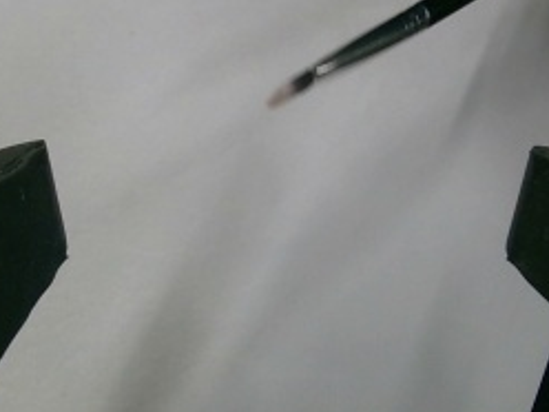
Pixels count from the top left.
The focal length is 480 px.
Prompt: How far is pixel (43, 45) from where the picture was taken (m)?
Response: About 0.186m.

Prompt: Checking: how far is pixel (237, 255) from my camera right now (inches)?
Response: About 6.9in.

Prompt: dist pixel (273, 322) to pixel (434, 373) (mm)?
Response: About 61mm.

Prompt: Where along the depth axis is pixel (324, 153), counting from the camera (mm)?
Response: About 191mm.

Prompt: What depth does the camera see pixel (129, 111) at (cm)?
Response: About 18.3cm.

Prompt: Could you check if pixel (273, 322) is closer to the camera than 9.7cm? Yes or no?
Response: No.

